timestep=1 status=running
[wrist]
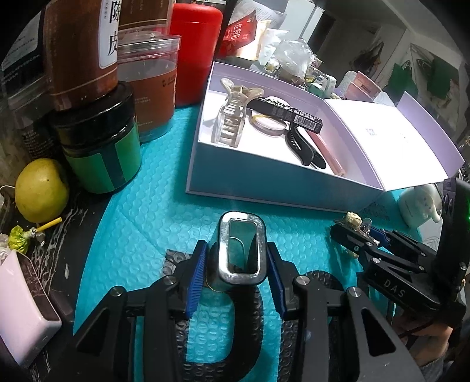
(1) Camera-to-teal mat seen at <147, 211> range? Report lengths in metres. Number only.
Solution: 0.14
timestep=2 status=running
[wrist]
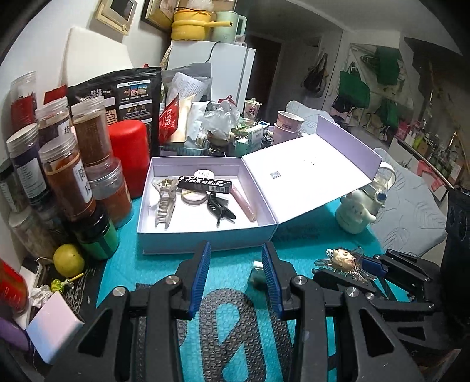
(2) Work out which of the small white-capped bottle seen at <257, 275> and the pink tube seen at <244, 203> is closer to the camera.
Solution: small white-capped bottle
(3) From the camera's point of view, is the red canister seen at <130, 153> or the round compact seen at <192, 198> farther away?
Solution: round compact
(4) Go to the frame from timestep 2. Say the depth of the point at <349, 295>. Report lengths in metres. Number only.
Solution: 0.06
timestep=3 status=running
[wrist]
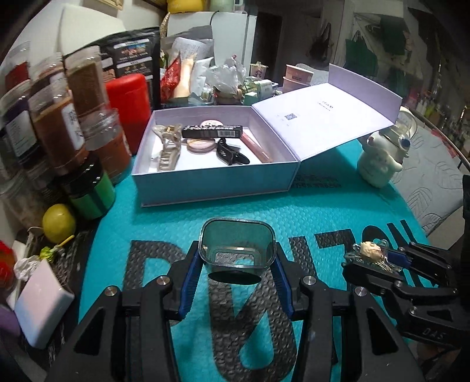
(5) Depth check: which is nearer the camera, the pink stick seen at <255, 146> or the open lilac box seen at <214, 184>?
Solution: open lilac box
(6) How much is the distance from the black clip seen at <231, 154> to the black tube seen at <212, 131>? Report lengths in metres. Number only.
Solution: 0.07
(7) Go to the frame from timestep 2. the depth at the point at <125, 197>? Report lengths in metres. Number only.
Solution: 0.29
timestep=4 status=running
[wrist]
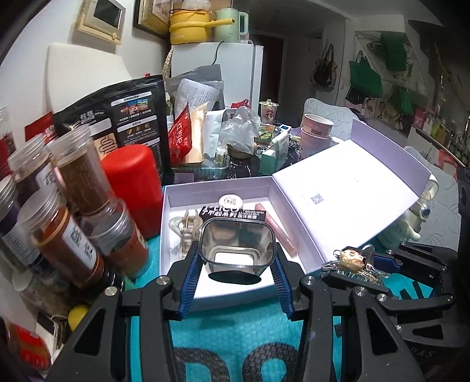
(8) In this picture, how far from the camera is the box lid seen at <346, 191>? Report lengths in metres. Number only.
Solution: 0.27
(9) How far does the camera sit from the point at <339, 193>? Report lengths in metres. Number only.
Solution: 0.28
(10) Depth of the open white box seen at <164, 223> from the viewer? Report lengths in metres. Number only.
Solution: 0.28
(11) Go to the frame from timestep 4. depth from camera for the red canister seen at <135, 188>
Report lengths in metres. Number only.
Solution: 0.24
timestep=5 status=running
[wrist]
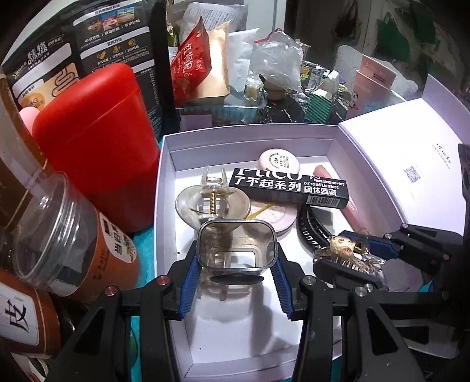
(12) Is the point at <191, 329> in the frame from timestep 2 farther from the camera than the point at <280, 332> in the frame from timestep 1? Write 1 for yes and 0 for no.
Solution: 1
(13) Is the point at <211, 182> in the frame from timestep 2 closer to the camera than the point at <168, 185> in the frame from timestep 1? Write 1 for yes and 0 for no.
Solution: 0
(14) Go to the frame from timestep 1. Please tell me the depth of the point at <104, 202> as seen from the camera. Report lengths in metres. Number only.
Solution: 0.13
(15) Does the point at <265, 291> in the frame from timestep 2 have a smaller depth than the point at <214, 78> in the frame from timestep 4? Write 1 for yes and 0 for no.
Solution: 1
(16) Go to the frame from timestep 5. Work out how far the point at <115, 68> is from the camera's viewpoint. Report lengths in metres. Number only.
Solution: 0.08
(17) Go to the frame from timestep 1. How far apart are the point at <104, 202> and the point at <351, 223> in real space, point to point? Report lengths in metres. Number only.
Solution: 0.24
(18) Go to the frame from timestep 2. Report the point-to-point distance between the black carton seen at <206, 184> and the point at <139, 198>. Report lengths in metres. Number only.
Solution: 0.15
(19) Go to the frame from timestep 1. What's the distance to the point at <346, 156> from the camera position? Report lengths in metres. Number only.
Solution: 0.24
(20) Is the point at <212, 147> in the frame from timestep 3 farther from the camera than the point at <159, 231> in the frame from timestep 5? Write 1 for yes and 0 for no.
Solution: 1
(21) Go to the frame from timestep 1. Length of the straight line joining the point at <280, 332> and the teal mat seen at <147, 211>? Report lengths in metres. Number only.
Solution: 0.15
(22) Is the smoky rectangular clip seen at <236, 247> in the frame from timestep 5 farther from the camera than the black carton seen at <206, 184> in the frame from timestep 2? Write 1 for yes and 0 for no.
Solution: 0
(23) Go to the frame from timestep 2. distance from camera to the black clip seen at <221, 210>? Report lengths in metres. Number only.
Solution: 0.34
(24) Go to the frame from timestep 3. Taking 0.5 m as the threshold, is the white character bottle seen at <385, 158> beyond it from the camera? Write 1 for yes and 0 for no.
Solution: 0
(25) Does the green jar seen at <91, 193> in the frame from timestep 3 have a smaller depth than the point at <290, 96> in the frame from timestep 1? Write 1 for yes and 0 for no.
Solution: 1
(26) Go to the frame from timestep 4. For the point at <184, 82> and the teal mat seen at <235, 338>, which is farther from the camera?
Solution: point at <184, 82>
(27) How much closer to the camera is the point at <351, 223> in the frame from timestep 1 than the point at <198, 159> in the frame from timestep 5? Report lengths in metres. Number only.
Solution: 0.05
